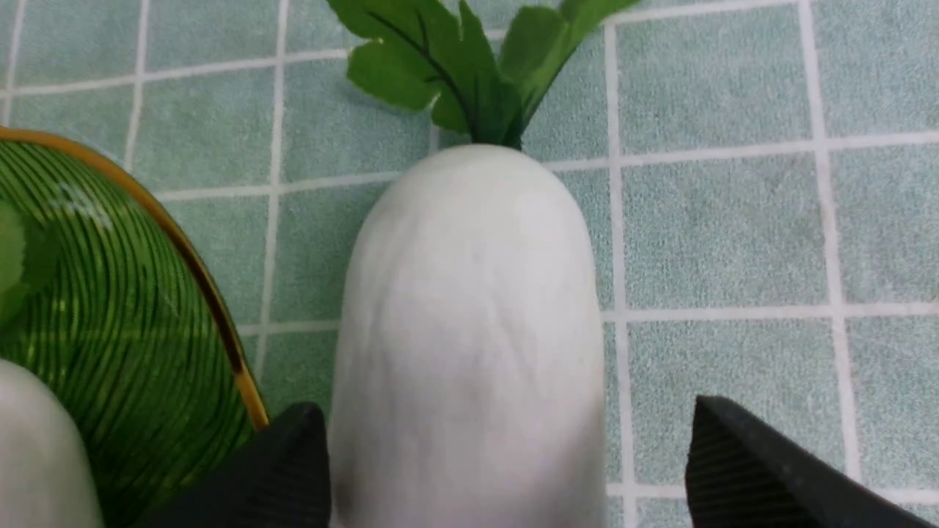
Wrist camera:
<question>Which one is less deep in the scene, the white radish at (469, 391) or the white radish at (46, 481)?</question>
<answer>the white radish at (469, 391)</answer>
